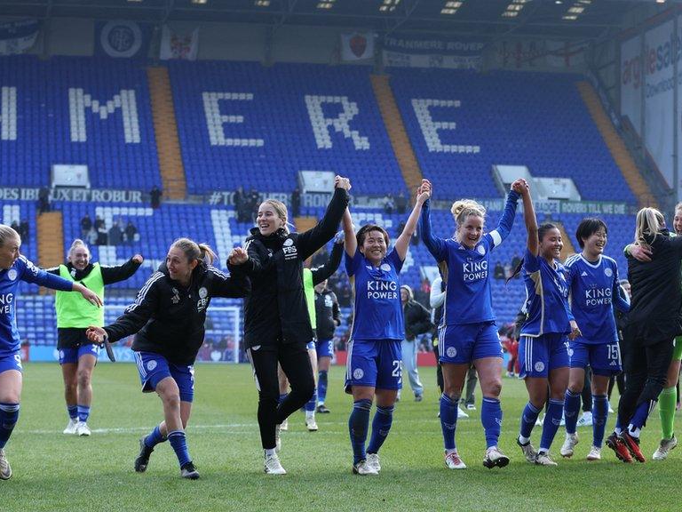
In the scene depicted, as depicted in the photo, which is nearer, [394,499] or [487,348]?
[394,499]

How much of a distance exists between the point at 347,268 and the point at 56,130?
38979 millimetres

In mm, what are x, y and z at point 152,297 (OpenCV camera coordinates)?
(-1415, 310, 8935)

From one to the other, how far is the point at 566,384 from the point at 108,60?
4321 centimetres

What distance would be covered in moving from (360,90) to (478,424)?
38297 mm

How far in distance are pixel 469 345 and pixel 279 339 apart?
151 centimetres

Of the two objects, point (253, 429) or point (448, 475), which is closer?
point (448, 475)

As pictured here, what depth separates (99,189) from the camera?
43.3 meters

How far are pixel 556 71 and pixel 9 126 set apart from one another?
79.4 feet

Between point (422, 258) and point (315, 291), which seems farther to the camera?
point (422, 258)

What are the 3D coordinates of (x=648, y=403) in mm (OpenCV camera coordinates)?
(2552, 1219, 9778)

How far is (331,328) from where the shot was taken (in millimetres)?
15718

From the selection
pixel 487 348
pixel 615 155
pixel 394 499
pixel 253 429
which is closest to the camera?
pixel 394 499

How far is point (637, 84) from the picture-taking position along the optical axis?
4894cm

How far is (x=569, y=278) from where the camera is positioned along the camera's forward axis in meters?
10.1

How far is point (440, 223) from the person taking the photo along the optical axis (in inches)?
1775

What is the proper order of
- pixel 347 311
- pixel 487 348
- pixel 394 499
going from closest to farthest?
1. pixel 394 499
2. pixel 487 348
3. pixel 347 311

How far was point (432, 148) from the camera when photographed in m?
48.9

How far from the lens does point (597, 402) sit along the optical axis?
10130 millimetres

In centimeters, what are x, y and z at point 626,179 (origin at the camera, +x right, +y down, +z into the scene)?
(1166, -314, 4817)

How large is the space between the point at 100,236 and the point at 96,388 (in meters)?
18.6

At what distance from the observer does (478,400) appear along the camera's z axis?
749 inches

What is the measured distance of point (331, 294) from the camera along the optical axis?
53.7 ft
